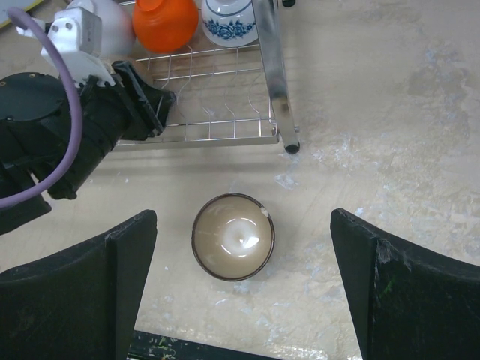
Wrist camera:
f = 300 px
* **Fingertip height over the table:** 288 mm
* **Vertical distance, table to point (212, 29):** 75 mm
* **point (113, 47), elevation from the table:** 74 mm
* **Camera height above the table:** 434 mm
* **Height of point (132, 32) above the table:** 63 mm
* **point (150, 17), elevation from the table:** 97 mm
